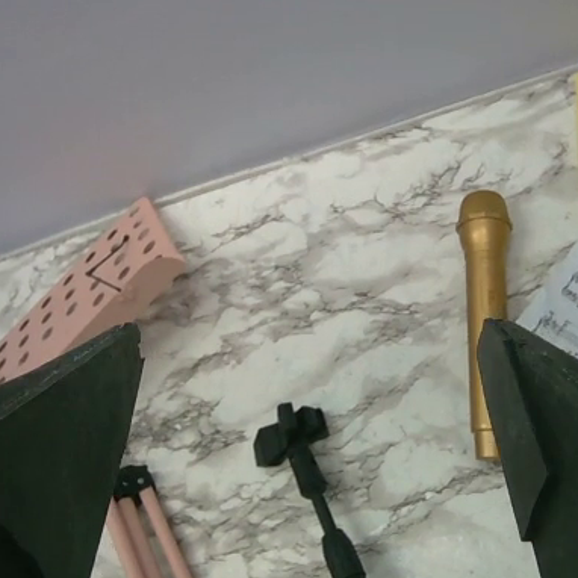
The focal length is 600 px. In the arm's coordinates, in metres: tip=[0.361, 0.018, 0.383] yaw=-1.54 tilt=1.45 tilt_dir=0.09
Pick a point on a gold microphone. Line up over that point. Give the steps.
Gold microphone: pixel (484, 226)
Spot straight below the gripper: (552, 529)
Offset right in the image ~ -0.004 m
Offset up in the image ~ 0.240 m
Image right, in the arm's axes = (cos(yaw), sin(yaw)) = (cos(-1.54), sin(-1.54)) = (0.031, -1.000)
Image up, in the arm's axes = (-sin(yaw), cos(yaw)) = (1.000, 0.031)
Move = offset right * image right + offset up * image up = -0.004 * (0.031, -1.000) + 0.240 * (1.000, 0.031) = (0.240, 0.011) m
New position = tip + move = (0.361, 0.018) + (0.240, 0.011) = (0.601, 0.029) m
Distance to move = sqrt(0.240**2 + 0.011**2) = 0.240 m
Already lined up (within 0.02 m)? 0.240 >= 0.02, so no
